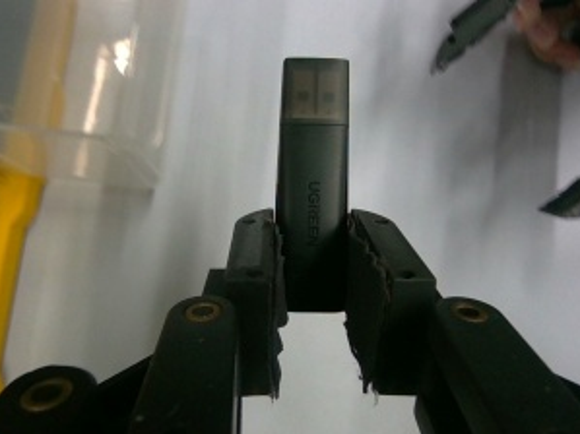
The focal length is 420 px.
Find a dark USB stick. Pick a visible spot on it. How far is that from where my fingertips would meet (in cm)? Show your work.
Where the fingertips would meet: at (307, 260), depth ≈ 11.4 cm
Dark USB stick: at (313, 157), depth ≈ 9.0 cm
Forward = object depth − fingertip depth = 9.0 − 11.4 = -2.4 cm
Right of the fingertips ≈ -0.1 cm
Down from the fingertips ≈ -2.4 cm
Total distance = √(forward² + right² + down²) = √((-2.4)² + (-0.1)² + (-2.4)²) = 3.4 cm
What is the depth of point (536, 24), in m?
0.20
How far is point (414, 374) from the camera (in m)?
0.07
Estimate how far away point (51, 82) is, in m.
0.24
